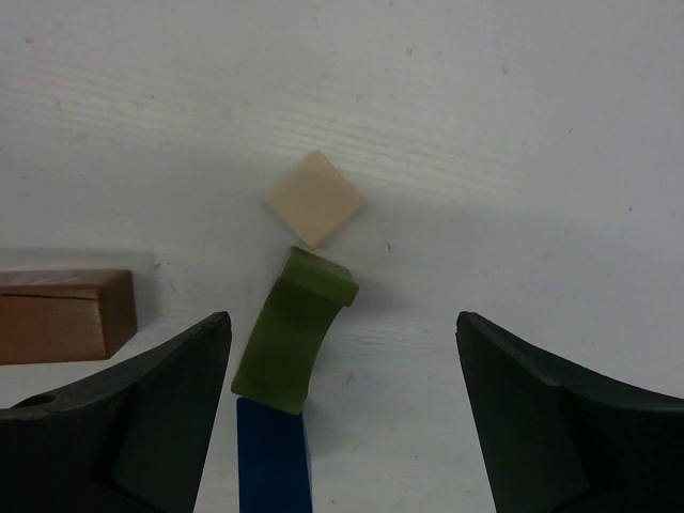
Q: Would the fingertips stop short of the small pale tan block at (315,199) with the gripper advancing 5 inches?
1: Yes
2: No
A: 2
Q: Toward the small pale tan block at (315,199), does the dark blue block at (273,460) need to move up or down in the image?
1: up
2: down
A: 1
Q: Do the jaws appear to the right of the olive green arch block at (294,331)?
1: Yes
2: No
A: 1
